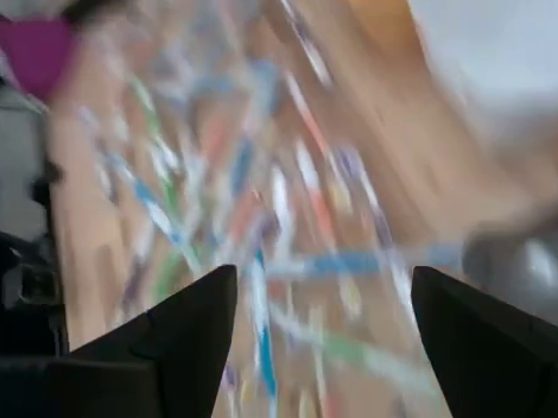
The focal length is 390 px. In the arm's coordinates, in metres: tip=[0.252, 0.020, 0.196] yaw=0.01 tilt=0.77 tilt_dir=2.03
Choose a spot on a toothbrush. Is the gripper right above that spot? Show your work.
Toothbrush: pixel (350, 292)
Where the gripper would land: (411, 321)
Gap right in the image ≈ -0.048 m
Gap up in the image ≈ 0.025 m
Image right, in the arm's axes = (cos(yaw), sin(yaw)) = (cos(0.01), sin(0.01)) = (1.000, 0.010)
Image up, in the arm's axes = (-sin(yaw), cos(yaw)) = (-0.010, 1.000)
Move = gap right × image right + gap up × image up = -0.048 × (1.000, 0.010) + 0.025 × (-0.010, 1.000) = (-0.048, 0.025) m
Target = tip + move = (0.252, 0.020) + (-0.048, 0.025) = (0.204, 0.045) m
Distance to move = √((-0.048)² + 0.025²) = 0.054 m
Lined up (within 0.02 m)? 0.054 ≥ 0.02, so no
